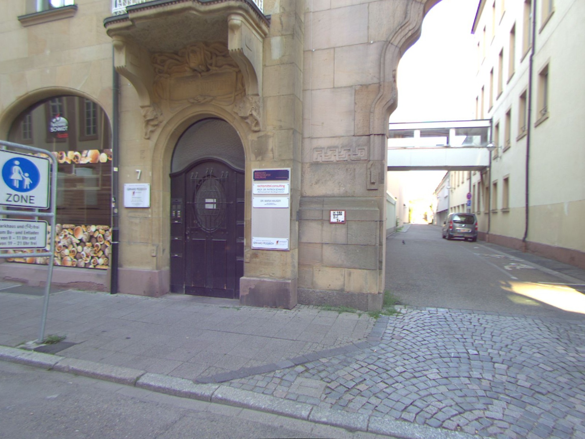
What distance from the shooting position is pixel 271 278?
216 inches

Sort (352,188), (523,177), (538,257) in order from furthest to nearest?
1. (523,177)
2. (538,257)
3. (352,188)

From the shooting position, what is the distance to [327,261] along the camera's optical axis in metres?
5.48

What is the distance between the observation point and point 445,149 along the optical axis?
22205 millimetres

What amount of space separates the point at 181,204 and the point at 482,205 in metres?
22.0

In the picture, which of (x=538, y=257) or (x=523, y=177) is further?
(x=523, y=177)

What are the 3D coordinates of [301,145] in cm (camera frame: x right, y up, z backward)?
(14, 114, -573)

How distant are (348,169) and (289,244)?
55.6 inches

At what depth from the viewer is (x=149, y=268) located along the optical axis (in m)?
6.24

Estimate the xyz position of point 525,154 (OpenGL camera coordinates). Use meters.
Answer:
(9.13, 2.46, -13.96)

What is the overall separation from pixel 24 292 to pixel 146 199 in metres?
2.92

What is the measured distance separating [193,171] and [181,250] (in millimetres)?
1359

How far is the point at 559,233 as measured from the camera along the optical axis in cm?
1063

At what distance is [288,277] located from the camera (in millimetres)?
5583

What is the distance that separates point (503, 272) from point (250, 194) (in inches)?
250

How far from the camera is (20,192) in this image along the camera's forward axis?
4.16 meters

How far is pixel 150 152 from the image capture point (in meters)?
6.28

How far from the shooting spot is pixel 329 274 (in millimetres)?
5498

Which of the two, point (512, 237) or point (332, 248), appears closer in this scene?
point (332, 248)

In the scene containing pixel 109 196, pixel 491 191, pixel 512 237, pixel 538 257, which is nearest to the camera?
pixel 109 196

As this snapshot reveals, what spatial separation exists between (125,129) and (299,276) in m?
3.91

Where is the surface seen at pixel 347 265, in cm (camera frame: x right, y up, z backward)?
(83, -67, -542)

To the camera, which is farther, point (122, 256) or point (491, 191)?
point (491, 191)
